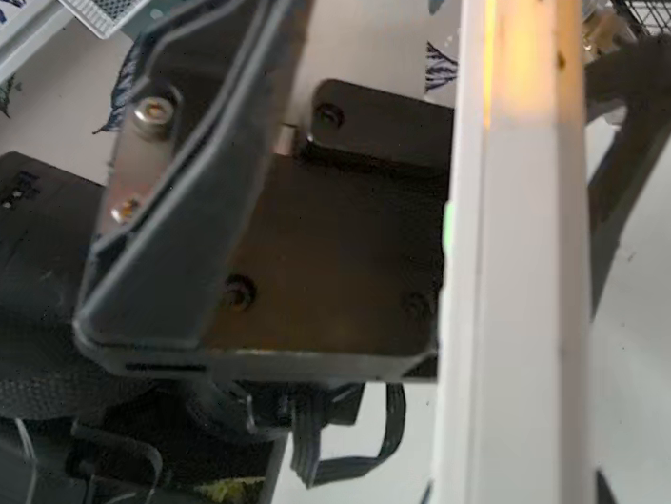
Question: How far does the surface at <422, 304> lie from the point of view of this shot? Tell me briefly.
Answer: 15.8 centimeters or so.

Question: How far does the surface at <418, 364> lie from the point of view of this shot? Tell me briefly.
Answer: 16.0 centimeters or so.

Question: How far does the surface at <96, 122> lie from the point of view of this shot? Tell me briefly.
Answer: 66.8 centimeters or so.

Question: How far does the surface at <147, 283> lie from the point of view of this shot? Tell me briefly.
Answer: 12.6 centimeters or so.

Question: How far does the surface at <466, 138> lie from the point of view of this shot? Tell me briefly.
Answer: 7.2 centimeters or so.

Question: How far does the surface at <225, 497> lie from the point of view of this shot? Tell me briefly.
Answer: 25.8 centimeters or so.

